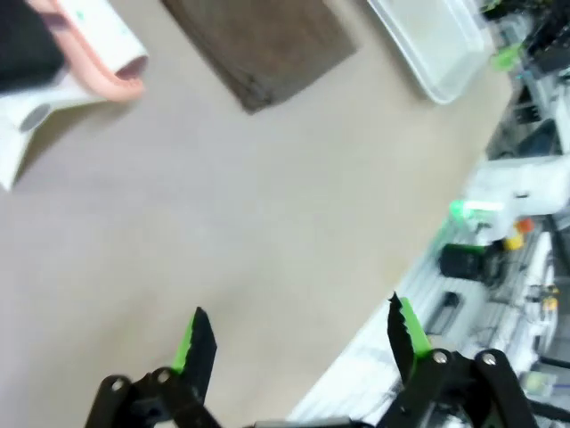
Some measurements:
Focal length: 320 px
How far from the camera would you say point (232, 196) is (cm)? Estimated at 28.0cm.
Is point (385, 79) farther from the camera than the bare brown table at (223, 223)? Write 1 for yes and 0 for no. 1
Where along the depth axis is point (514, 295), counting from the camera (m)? The camera is 0.787m from point (514, 295).
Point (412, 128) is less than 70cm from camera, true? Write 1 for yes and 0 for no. 1
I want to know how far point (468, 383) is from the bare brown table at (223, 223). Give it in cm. Looks like 23.1cm.
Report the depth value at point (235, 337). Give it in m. That's 0.287m.
